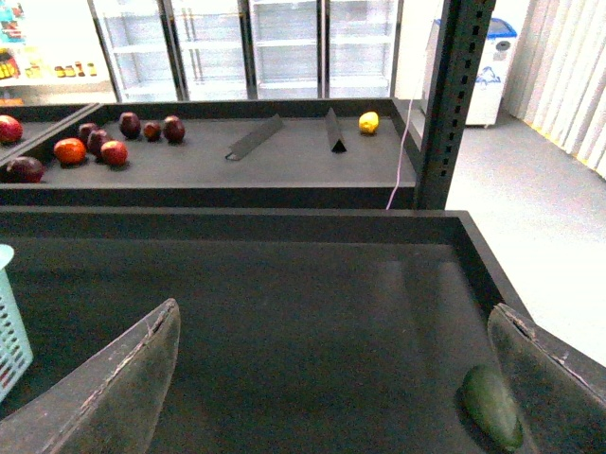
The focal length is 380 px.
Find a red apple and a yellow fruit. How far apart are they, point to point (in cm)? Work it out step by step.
Red apple: at (173, 125), depth ≈ 128.9 cm
Yellow fruit: at (369, 120), depth ≈ 128.5 cm
Difference across the image ≈ 67.1 cm
Depth difference = 128.9 − 128.5 = 0.4 cm
Straight-line distance = √(difference across the image² + depth difference²) = √(67.1² + 0.4²) = 67.1 cm
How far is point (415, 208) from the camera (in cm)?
80.7
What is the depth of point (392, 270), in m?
0.721
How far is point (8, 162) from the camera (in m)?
1.088
